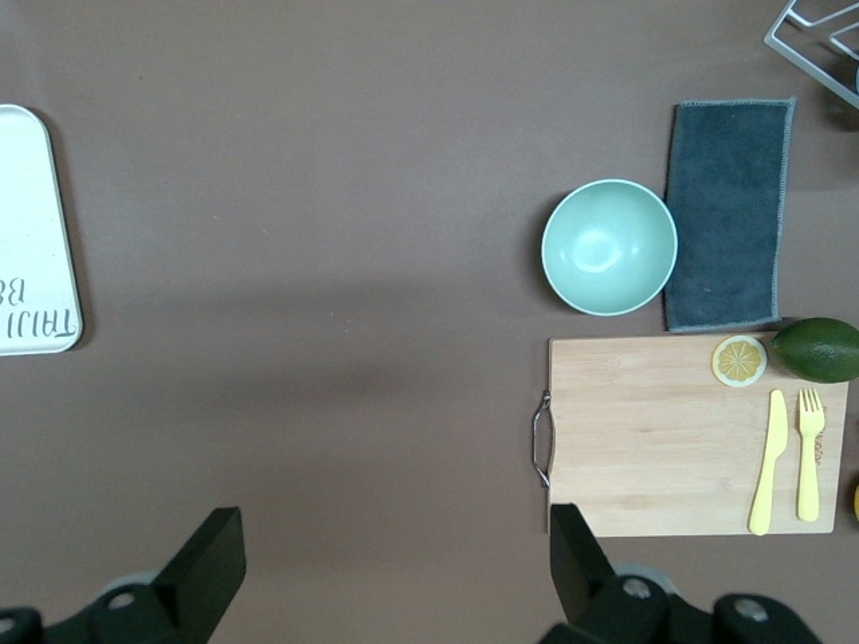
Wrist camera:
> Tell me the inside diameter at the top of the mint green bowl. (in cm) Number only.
12.3
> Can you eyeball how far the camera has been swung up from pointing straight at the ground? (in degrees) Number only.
10
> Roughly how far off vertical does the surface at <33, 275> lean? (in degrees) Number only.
89
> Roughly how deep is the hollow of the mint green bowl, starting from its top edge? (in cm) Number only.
3.6
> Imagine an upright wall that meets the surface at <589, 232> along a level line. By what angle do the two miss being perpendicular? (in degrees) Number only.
11
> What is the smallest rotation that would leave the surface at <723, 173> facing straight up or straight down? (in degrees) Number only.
1
